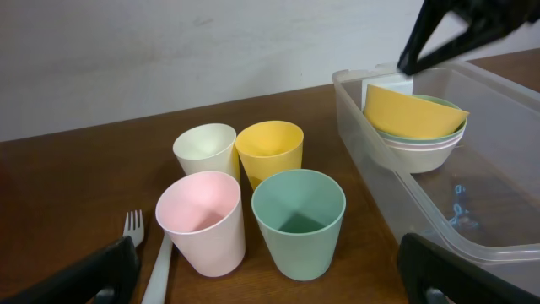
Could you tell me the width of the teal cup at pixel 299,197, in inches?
2.8 in
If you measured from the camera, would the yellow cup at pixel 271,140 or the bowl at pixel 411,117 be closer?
the bowl
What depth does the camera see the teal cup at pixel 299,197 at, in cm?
26.8 cm
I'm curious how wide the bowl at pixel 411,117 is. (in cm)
4.4 cm
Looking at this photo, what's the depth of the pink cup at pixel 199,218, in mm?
287 mm
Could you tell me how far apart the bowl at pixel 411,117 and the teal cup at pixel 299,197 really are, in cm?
15.4 cm
